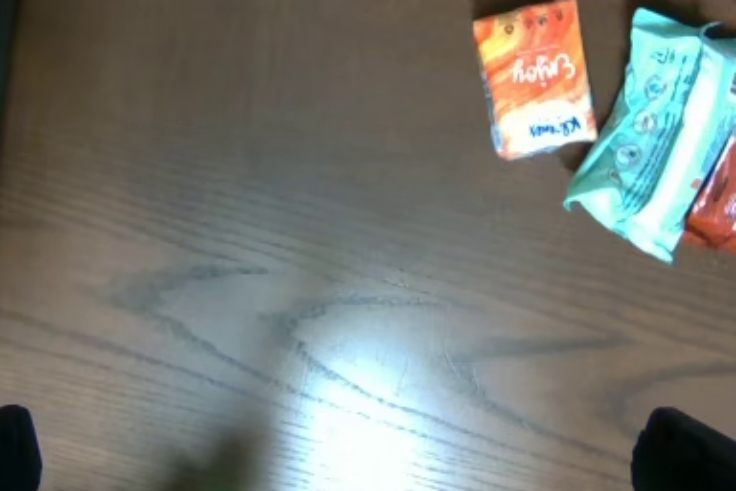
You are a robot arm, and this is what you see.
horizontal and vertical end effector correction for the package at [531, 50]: right 100 mm; up 11 mm
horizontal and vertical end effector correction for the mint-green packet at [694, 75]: right 177 mm; up 3 mm
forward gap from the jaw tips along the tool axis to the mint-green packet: 233 mm
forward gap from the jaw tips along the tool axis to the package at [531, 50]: 250 mm
